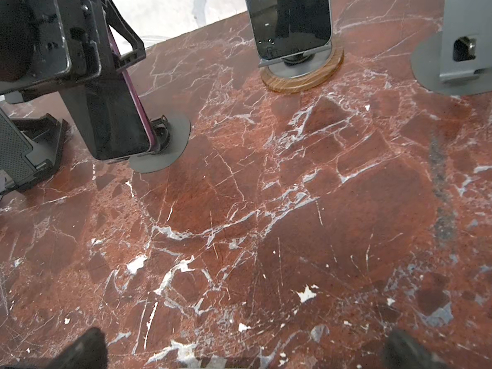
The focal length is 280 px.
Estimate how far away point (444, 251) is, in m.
0.178
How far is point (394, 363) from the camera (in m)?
0.088
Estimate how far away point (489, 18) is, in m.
0.194
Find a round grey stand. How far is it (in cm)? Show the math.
Position in the image: (150, 162)
Edges: (140, 172), (188, 120)
Size in the image = sqrt((188 - 140)^2 + (172 - 120)^2) = 71 px
Real size ≈ 8.2 cm
Distance = focal length * real size / size in the image = 280 * 8.2 / 71 = 32.3 cm
